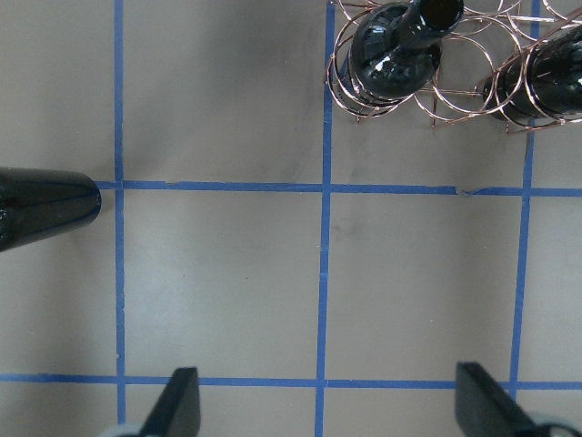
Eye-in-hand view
I need to move sideways to line up with the bottle near (45, 204), and the move is 23.1 cm left.
The forward offset of the bottle near (45, 204) from the gripper's fingertips along the tool axis is 21.7 cm.
From the wrist cam's viewpoint, getting the tool on the bottle near (45, 204) means going up.
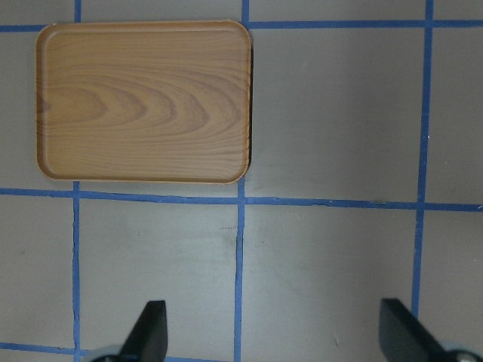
I need to move sideways to line up with the tray near (143, 101), and the move is 15.4 cm left.
The forward offset of the tray near (143, 101) from the gripper's fingertips along the tool axis is 35.0 cm.
From the wrist cam's viewpoint, getting the tool on the tray near (143, 101) means going up.
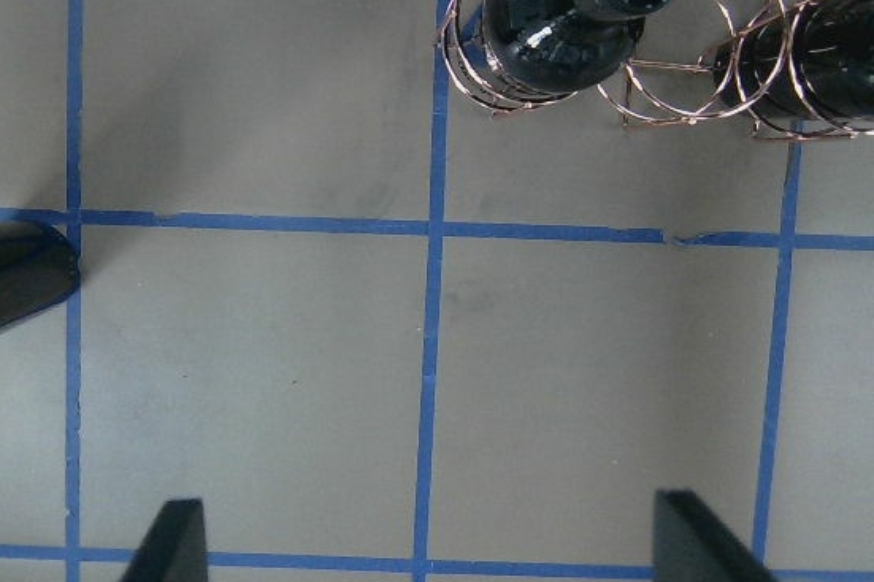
I need to move sideways to line up with the bottle near (568, 0), and the move is 6.6 cm right.
The forward offset of the bottle near (568, 0) from the gripper's fingertips along the tool axis is 14.3 cm.
From the wrist cam's viewpoint, getting the tool on the bottle near (568, 0) means going up.
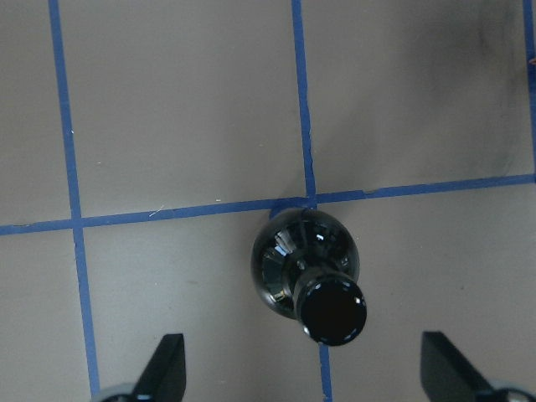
I need to move sideways to line up with the bottle near (304, 255), and the move is 0.7 cm right.
The forward offset of the bottle near (304, 255) from the gripper's fingertips along the tool axis is 6.2 cm.
From the wrist cam's viewpoint, getting the tool on the bottle near (304, 255) means going up.
